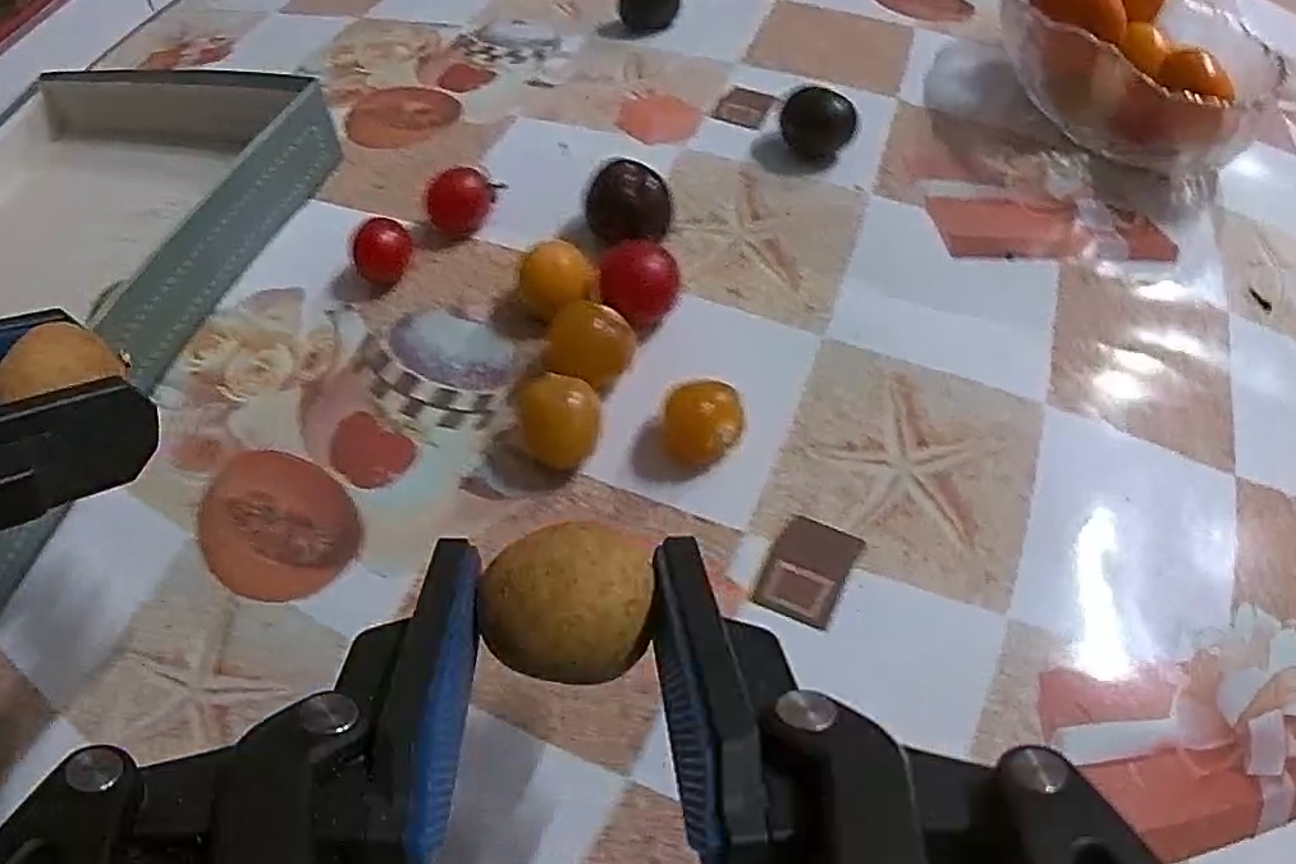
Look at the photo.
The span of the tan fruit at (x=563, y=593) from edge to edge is 2.5 cm.
